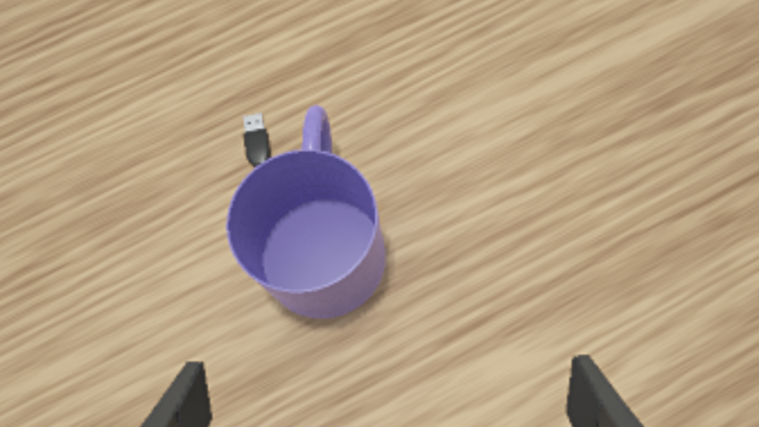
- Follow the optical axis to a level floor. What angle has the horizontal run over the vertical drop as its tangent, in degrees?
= 22
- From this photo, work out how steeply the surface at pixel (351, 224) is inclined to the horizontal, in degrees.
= 1
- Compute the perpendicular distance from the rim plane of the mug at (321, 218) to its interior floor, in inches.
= 2.4
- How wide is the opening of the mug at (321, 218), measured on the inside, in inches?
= 2.8
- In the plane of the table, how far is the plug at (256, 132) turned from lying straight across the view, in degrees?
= 79
